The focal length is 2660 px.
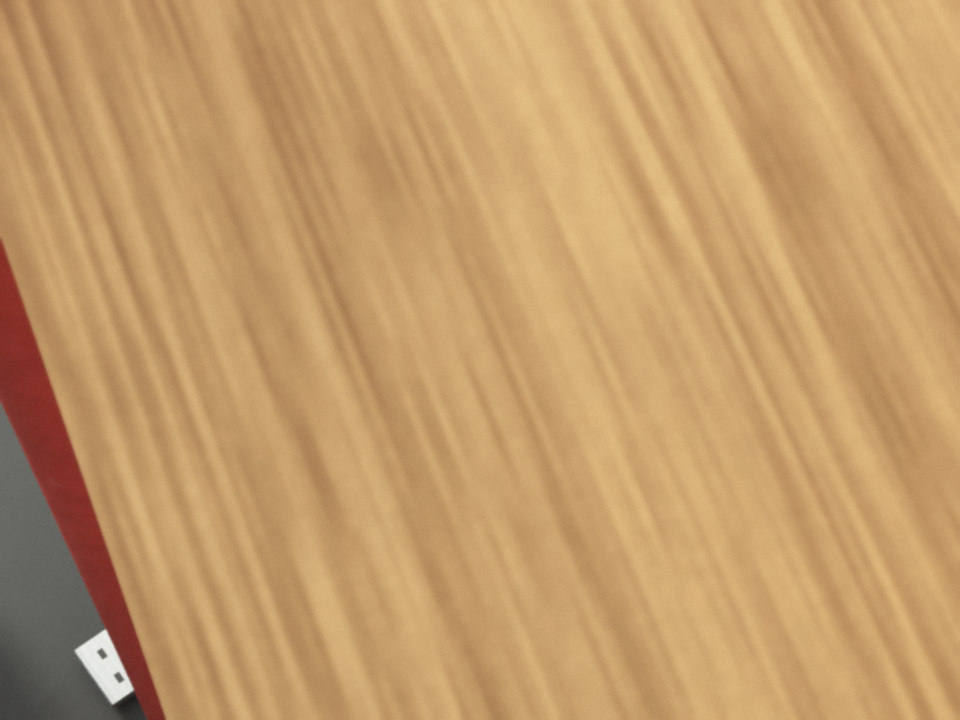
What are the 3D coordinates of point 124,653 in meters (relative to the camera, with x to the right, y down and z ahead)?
(-0.057, 0.047, 0.427)

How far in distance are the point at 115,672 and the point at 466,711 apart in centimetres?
32.2

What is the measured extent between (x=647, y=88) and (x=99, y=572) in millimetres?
168

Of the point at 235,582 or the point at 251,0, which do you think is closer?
the point at 235,582

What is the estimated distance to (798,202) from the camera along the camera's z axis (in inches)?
9.47

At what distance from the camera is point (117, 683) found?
1.747 ft

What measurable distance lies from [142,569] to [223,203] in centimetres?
3.5

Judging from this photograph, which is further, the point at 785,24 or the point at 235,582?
the point at 785,24

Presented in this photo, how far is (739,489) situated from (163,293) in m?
0.054

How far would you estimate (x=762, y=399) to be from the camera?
0.764 ft

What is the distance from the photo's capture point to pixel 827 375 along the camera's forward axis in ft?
0.767

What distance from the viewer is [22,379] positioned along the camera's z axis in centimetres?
32.1

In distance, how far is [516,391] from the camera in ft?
0.766

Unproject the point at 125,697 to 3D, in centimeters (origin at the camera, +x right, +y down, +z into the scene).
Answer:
(-7.1, 6.8, 53.2)

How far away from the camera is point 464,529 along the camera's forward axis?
0.228 m

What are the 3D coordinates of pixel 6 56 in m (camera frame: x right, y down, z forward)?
(-0.044, -0.028, 0.248)

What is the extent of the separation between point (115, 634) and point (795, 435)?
208mm

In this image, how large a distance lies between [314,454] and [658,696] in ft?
0.120

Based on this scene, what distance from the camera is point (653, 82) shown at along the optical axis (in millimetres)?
246

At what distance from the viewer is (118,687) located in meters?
0.532
